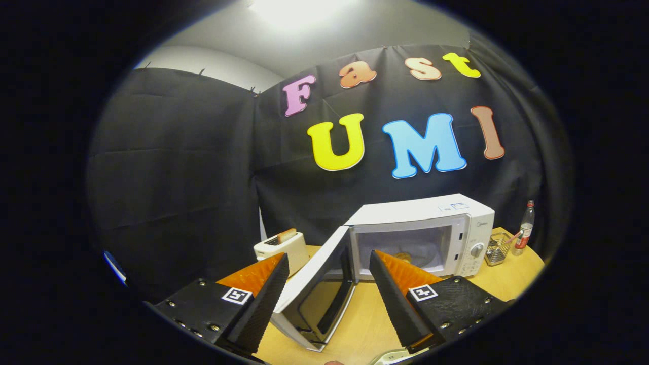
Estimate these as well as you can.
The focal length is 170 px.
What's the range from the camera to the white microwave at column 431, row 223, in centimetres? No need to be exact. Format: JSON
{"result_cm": 32}
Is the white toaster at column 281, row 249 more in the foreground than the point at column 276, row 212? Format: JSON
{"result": true}
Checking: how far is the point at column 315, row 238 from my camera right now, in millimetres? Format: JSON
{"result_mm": 881}
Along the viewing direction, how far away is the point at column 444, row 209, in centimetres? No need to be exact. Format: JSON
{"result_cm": 36}
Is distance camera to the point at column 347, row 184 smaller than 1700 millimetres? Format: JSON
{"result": true}
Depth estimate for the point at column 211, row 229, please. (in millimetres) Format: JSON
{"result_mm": 692}
